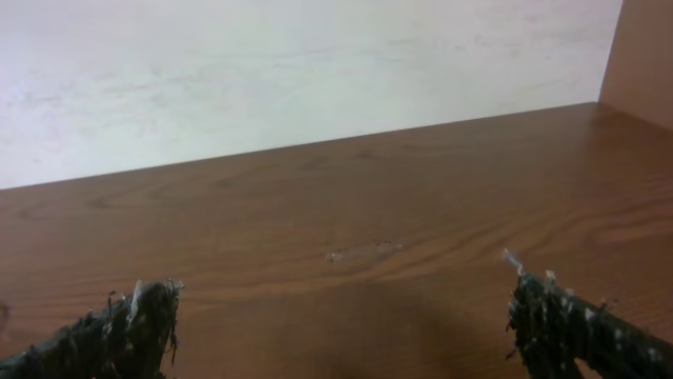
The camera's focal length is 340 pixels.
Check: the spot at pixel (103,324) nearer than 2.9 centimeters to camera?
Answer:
Nope.
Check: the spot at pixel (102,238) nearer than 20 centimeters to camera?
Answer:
Nope.
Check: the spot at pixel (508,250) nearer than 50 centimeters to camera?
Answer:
Yep.
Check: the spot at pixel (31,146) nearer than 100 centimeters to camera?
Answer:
Yep.
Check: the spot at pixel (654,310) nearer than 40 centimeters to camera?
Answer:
Yep.
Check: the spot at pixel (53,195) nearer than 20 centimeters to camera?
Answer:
Nope.
